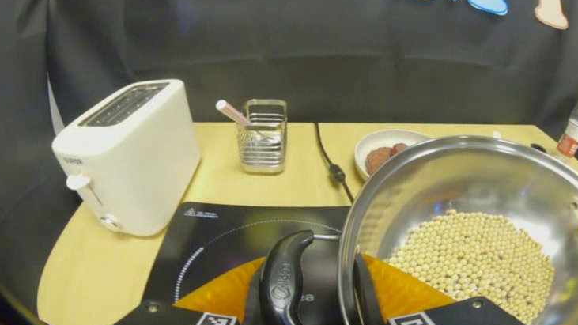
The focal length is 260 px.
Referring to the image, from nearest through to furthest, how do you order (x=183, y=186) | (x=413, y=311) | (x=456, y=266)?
(x=413, y=311) < (x=456, y=266) < (x=183, y=186)

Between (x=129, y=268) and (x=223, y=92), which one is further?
(x=223, y=92)

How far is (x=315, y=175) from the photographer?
442mm

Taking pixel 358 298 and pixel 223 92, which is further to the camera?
pixel 223 92

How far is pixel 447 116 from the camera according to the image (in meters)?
0.61

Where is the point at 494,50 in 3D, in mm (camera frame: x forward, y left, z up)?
(461, -569, 339)

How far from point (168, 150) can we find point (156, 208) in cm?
9.7

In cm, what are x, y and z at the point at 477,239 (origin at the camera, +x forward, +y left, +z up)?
(18.0, -17.4, -9.1)

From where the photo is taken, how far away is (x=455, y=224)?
200 millimetres

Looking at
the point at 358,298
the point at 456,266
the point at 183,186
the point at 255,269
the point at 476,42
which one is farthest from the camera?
the point at 476,42

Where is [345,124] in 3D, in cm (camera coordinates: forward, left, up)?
(59.4, -13.6, 10.3)

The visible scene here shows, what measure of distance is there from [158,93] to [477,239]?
17.63 inches

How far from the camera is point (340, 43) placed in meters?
0.50

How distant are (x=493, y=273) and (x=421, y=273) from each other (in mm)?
75

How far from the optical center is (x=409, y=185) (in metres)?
0.19

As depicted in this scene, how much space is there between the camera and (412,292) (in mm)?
87

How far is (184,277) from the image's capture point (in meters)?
0.22

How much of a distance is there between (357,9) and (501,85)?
511mm

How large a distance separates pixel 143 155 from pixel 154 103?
8.5cm

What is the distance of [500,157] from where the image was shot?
0.19 m

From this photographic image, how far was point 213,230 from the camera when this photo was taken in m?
0.27

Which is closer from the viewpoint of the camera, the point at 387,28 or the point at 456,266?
the point at 456,266

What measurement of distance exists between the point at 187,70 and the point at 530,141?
963 millimetres
